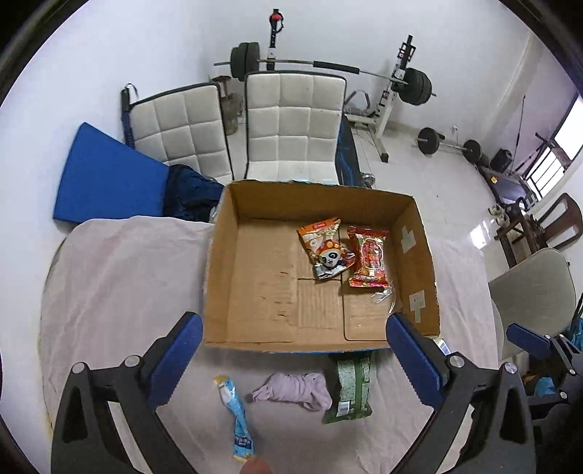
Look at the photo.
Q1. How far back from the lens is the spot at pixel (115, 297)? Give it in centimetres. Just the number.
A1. 32.1

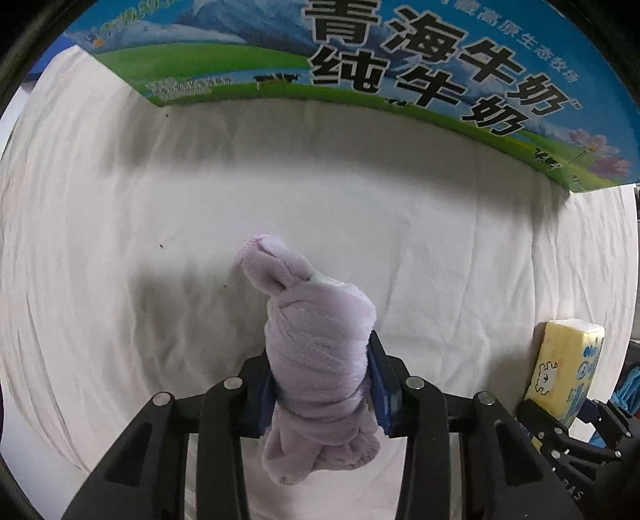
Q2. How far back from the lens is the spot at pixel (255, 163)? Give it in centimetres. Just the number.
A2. 12.7

